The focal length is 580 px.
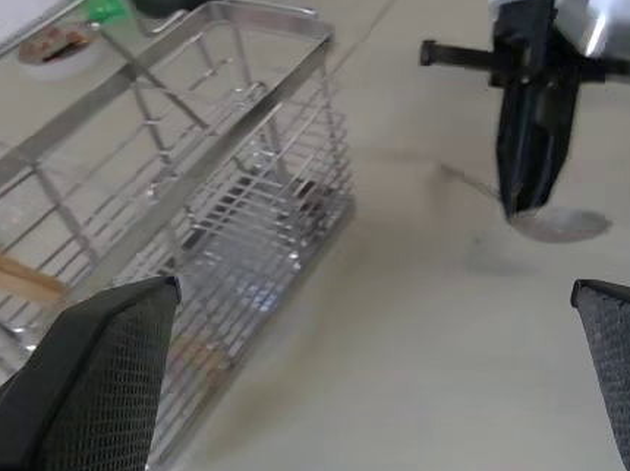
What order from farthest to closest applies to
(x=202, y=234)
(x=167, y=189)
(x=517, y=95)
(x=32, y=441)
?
(x=202, y=234) → (x=517, y=95) → (x=167, y=189) → (x=32, y=441)

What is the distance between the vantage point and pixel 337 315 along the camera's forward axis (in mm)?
331

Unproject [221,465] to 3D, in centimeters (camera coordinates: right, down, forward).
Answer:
(-4.6, 11.4, 28.2)

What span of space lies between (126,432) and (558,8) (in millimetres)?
244

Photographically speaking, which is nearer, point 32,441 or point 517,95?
point 32,441

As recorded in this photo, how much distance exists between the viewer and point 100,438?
69 millimetres

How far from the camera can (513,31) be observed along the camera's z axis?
266 millimetres

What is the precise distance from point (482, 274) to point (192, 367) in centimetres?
17.2

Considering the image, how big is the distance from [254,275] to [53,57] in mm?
384

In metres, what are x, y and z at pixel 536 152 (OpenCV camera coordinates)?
(0.110, -0.041, 0.288)

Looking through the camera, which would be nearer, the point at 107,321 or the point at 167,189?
the point at 107,321

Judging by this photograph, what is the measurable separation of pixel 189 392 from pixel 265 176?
12.4 centimetres

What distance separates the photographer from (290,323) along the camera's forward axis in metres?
0.331

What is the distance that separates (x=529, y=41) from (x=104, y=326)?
0.796ft

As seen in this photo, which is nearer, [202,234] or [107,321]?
[107,321]

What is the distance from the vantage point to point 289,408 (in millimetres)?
297

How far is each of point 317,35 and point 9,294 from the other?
0.184 metres

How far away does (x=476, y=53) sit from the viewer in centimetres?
28.6

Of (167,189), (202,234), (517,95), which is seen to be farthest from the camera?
(202,234)

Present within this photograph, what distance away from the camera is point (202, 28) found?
318mm

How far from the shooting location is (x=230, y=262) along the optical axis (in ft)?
1.170

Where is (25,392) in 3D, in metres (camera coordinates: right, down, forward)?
(-0.032, 0.017, 0.063)

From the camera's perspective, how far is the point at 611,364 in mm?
91
